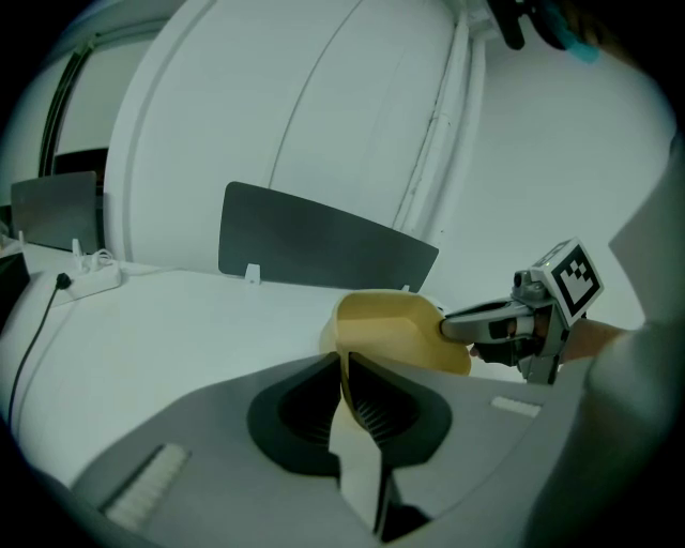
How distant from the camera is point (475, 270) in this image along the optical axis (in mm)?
673

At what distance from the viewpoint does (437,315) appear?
0.604ft

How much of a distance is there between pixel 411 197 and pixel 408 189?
0.170ft

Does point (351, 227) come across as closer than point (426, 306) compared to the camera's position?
No

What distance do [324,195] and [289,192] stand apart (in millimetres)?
118

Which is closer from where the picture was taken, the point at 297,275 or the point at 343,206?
the point at 297,275

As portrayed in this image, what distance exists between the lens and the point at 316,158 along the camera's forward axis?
17.60 inches

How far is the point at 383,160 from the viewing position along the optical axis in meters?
0.53

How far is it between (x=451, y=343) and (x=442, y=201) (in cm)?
74.3

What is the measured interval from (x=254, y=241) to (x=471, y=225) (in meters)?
0.94

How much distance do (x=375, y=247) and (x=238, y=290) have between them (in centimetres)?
42.9

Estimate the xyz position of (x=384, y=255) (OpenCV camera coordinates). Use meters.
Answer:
(0.151, -0.063, 0.560)

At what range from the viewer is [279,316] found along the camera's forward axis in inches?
13.92

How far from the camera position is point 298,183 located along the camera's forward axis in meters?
0.46

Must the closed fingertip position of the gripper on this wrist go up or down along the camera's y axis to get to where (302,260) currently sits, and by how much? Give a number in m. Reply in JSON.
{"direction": "up", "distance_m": 0.089}

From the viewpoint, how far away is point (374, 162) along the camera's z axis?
0.52 meters

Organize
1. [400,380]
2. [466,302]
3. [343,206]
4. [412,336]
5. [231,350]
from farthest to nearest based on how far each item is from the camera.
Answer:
[466,302] > [343,206] > [231,350] > [412,336] > [400,380]

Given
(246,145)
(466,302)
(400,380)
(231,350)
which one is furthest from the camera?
(466,302)

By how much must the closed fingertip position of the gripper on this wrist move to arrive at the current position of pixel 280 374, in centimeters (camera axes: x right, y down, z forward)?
(-4.0, 0.0, -3.6)

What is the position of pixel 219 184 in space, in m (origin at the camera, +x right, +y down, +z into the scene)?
(-0.353, -0.256, 0.367)

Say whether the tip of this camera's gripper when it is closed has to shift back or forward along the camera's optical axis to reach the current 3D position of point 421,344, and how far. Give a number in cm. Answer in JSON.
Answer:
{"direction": "forward", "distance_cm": 7.6}

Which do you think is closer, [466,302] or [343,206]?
[343,206]

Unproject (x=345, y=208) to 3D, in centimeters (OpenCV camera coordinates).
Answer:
(1.1, -23.7, 56.4)

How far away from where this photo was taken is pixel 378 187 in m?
0.58

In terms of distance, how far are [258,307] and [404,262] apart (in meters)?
0.53

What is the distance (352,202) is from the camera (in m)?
0.57

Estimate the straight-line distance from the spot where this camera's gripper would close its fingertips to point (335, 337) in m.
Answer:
0.01
